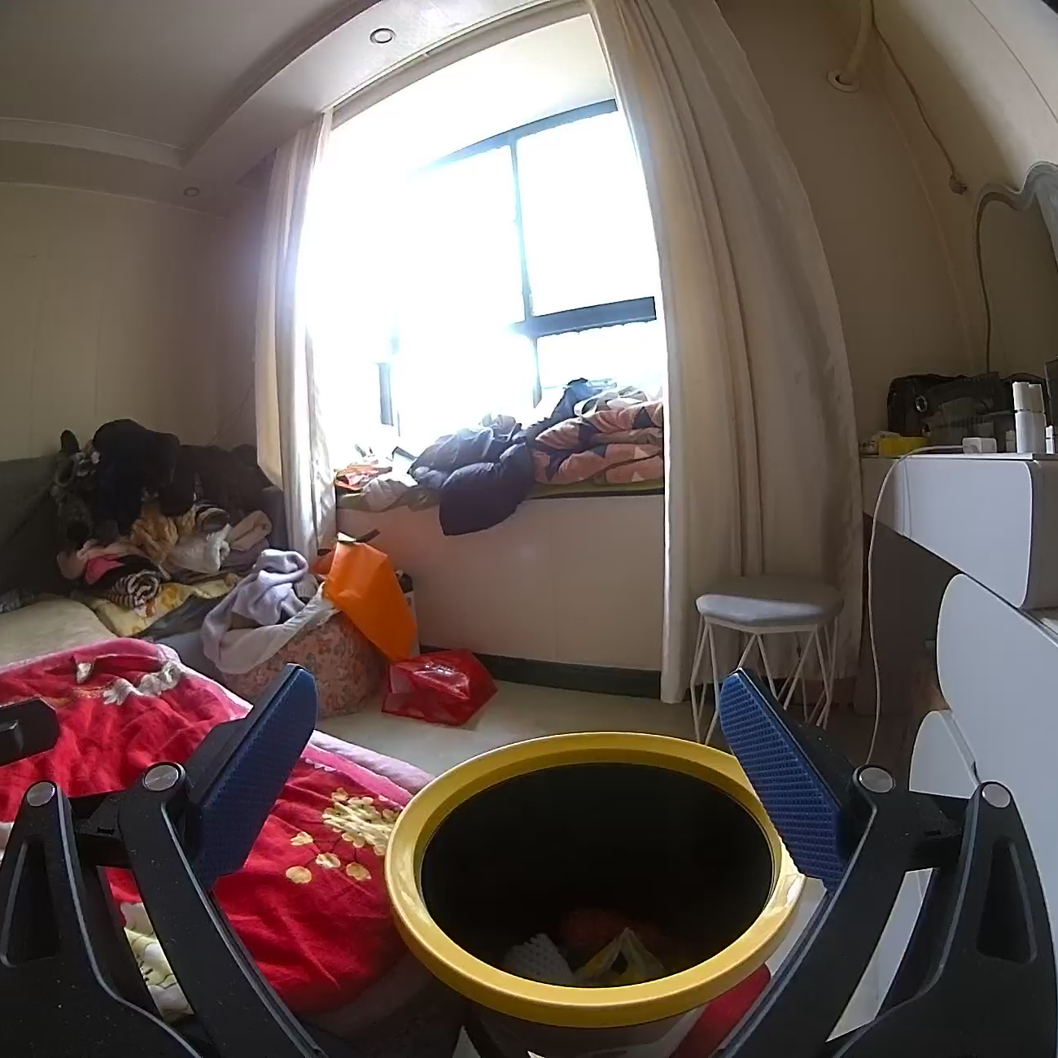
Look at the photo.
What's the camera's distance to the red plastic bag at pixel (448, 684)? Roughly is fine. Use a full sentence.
By my estimate, the red plastic bag at pixel (448, 684) is 152 centimetres from the camera.
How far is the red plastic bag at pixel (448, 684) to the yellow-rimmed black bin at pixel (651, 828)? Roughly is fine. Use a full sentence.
The vector from the red plastic bag at pixel (448, 684) to the yellow-rimmed black bin at pixel (651, 828) has a length of 123 centimetres.
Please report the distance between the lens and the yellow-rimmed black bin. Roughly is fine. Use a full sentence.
Seen from the camera, the yellow-rimmed black bin lies at a depth of 36 centimetres.
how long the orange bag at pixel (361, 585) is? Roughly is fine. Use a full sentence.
The longest visible dimension of the orange bag at pixel (361, 585) is 40 centimetres.
